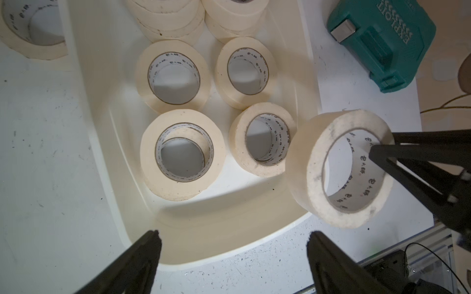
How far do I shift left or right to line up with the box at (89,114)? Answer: left by 6.6 in
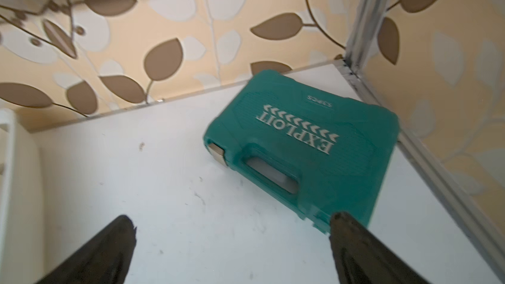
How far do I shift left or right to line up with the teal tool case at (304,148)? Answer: right by 4.0 in
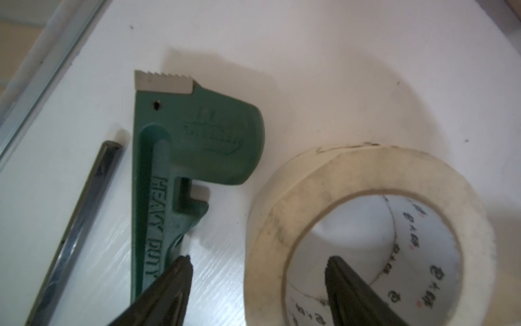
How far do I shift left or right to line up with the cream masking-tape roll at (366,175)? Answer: right by 1.7 in
